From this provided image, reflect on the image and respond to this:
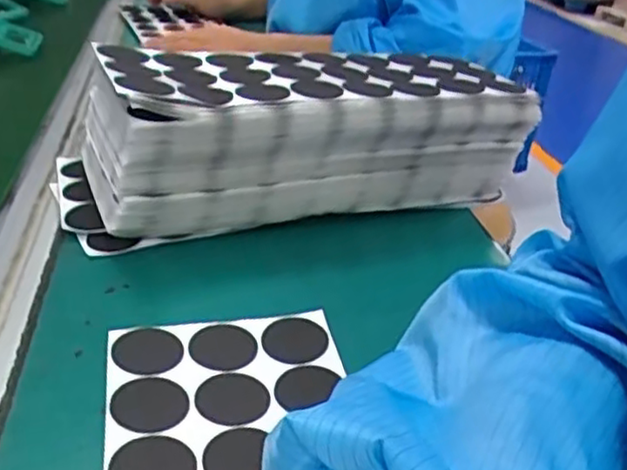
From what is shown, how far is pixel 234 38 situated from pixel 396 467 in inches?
27.00

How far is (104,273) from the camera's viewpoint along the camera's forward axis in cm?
41.2

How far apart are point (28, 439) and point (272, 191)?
22.1cm

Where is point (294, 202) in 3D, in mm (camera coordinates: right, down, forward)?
(-13, -22, 472)

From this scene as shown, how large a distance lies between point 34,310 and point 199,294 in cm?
9.0

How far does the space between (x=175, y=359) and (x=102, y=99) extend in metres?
0.218

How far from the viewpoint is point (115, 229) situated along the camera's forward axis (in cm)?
42.6

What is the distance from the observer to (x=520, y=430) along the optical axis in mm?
225

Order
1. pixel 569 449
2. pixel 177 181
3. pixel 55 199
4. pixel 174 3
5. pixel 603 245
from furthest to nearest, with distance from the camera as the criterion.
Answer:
pixel 174 3 > pixel 55 199 > pixel 177 181 > pixel 603 245 > pixel 569 449

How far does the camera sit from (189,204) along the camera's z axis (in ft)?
1.434

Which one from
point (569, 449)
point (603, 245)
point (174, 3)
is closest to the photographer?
point (569, 449)

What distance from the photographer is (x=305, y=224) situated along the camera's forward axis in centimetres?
48.8

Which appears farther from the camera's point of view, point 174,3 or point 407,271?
point 174,3

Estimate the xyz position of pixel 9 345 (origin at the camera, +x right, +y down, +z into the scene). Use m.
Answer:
(-0.152, 0.055, 0.346)

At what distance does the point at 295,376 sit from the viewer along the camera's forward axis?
347mm

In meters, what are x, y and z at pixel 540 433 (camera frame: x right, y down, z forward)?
(0.074, 0.064, 0.224)

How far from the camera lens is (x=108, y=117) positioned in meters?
0.453

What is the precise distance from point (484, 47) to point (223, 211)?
16.96 inches

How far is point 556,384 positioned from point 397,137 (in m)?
0.258

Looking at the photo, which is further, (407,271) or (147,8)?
(147,8)

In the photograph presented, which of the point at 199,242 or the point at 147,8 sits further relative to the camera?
the point at 147,8

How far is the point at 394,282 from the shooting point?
45.2 centimetres

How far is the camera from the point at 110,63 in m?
0.442
